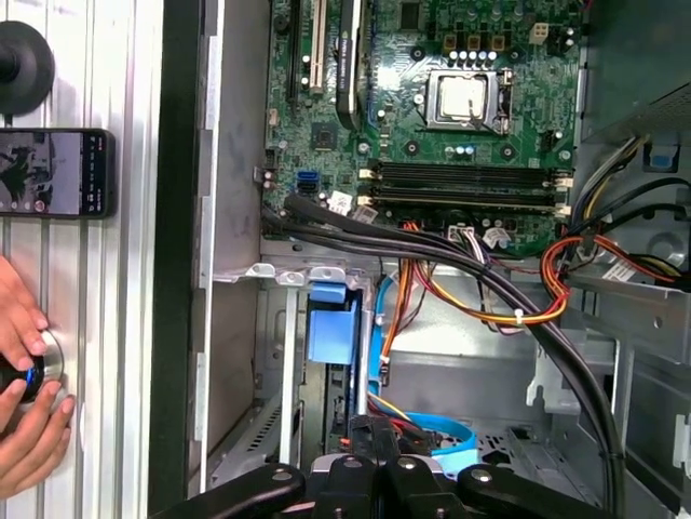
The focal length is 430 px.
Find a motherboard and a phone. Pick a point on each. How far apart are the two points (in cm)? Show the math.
Motherboard: pixel (425, 112), depth ≈ 33.7 cm
Phone: pixel (56, 170), depth ≈ 37.7 cm
Offset in the image plane ≈ 32.4 cm
Depth offset = 37.7 − 33.7 = 4.0 cm
Straight-line distance = √(offset in the image plane² + depth offset²) = √(32.4² + 4.0²) = 32.6 cm
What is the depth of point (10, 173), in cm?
38.3
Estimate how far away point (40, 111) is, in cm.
38.9
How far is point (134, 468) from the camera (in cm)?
39.5
